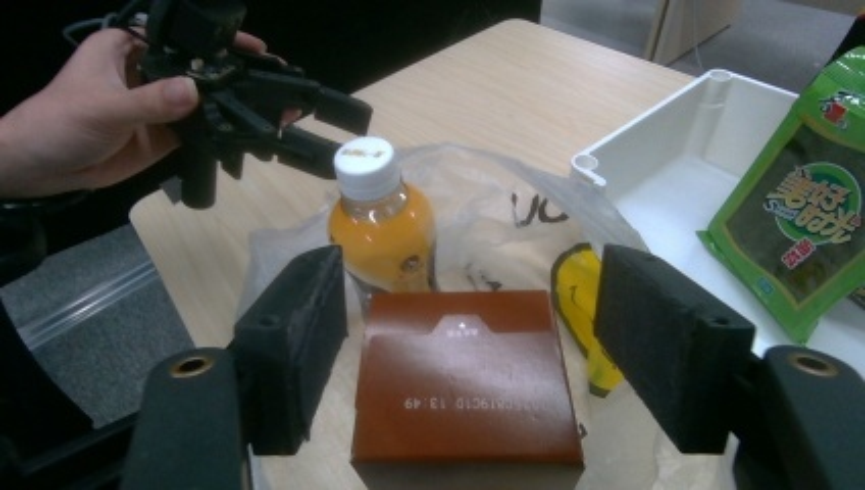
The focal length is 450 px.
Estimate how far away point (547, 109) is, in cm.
51.0
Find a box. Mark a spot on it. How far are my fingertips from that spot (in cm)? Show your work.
Where the fingertips would meet: at (467, 271), depth ≈ 11.2 cm
Box: at (464, 376), depth ≈ 10.7 cm
Forward = object depth − fingertip depth = 10.7 − 11.2 = -0.5 cm
Right of the fingertips ≈ -0.1 cm
Down from the fingertips ≈ 2.5 cm
Straight-line distance = √(forward² + right² + down²) = √((-0.5)² + (-0.1)² + 2.5²) = 2.6 cm
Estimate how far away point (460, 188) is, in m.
0.347
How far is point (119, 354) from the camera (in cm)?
109.3
